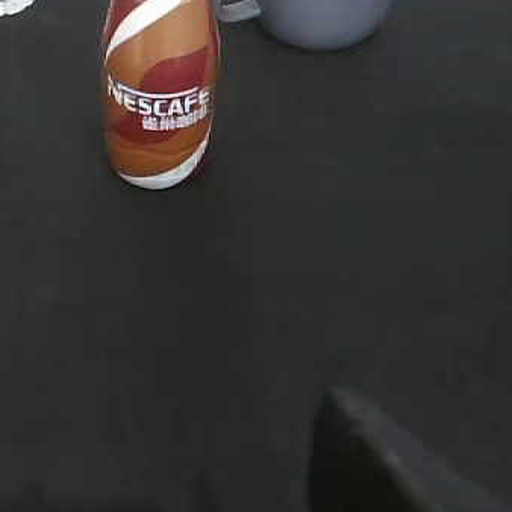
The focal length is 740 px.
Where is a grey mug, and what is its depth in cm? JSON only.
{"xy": [314, 3], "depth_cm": 41.3}
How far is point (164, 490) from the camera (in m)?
0.28
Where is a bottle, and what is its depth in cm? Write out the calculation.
Position in the image: (162, 50)
Endpoints: (102, 74), (217, 74)
Span in the image = 217 - 102 = 115 px
Actual span: about 5.0 cm
Distance from the camera = focal length * actual span / span in the image = 740 * 5.0 / 115 = 32.2 cm
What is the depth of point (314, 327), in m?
0.32
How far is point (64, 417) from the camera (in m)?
0.29
